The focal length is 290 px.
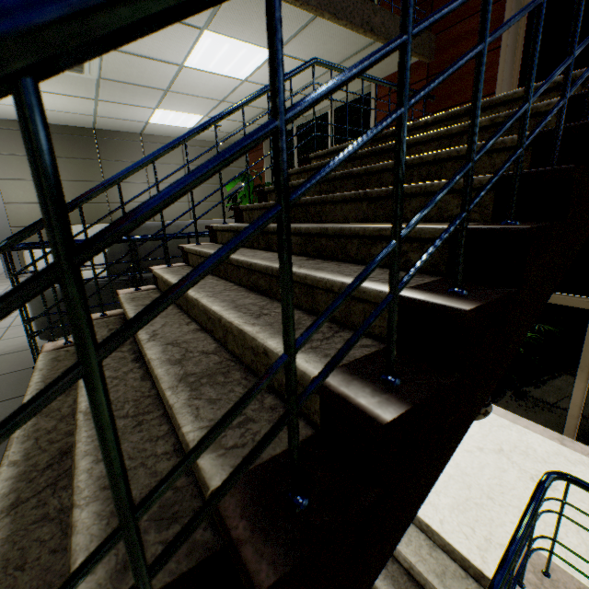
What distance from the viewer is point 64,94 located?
5.08 metres

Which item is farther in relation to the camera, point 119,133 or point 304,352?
point 119,133

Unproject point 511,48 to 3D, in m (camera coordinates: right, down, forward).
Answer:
(2.63, -2.99, 3.58)

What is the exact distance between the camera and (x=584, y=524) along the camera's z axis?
8.95 feet

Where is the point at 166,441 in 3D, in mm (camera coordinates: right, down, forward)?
(-456, 521, 1046)

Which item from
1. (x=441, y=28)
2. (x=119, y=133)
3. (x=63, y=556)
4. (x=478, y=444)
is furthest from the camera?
(x=119, y=133)

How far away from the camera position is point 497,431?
3904 mm

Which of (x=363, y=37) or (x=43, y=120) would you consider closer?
(x=43, y=120)

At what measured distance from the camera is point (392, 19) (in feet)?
12.1

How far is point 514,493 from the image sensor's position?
9.98 ft

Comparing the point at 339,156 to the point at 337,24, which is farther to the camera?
the point at 337,24

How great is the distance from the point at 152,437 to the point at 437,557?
3.05 m

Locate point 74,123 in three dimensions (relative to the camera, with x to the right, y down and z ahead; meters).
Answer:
(-4.92, -3.81, 6.58)

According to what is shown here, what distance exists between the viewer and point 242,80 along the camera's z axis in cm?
487

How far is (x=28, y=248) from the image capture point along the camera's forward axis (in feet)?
7.73

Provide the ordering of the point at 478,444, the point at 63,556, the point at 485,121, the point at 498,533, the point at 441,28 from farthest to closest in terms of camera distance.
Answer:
the point at 441,28 → the point at 478,444 → the point at 498,533 → the point at 485,121 → the point at 63,556

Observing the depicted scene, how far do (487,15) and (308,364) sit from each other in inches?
36.8

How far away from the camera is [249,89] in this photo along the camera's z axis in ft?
17.0

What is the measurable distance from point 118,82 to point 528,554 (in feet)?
24.6

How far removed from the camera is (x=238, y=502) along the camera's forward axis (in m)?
0.62

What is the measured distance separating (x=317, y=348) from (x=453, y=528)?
3.04m

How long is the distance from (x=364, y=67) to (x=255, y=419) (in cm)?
88

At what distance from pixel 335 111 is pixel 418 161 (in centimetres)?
555
